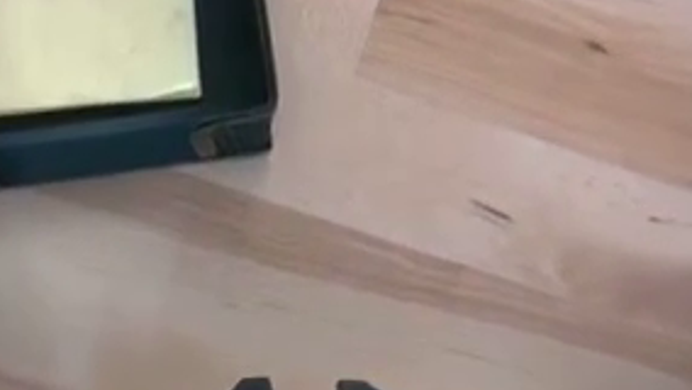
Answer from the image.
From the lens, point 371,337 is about 244mm away.
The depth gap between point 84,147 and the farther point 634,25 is 37mm.
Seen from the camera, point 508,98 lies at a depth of 259mm.
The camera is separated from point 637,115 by 264mm.
